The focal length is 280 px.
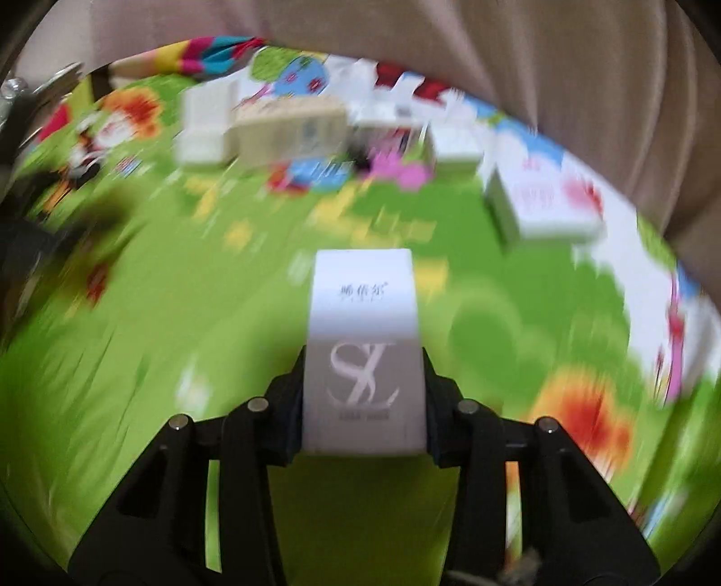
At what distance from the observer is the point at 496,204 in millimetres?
196

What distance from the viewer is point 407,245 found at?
18.4 cm

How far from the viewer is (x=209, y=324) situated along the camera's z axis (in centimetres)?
13.4

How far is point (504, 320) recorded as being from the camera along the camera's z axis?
0.157 meters

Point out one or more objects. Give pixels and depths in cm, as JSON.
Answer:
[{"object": "white box", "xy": [364, 356], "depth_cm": 9.7}]

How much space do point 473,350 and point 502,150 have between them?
0.668ft

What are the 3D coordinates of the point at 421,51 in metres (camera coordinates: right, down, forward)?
(0.062, -0.251, 0.218)

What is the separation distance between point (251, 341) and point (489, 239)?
179mm

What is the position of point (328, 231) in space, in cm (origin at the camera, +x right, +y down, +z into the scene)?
(-2.4, -3.4, 18.3)

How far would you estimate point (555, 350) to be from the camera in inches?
5.72

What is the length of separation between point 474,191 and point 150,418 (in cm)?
28.7

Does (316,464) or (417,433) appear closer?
(417,433)

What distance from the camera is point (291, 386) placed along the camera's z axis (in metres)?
0.088

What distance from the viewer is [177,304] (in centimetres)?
13.8

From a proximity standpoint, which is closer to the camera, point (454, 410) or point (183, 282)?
point (454, 410)

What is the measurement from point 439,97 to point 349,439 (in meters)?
0.320

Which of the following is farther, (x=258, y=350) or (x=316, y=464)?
(x=258, y=350)

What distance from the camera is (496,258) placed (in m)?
0.187
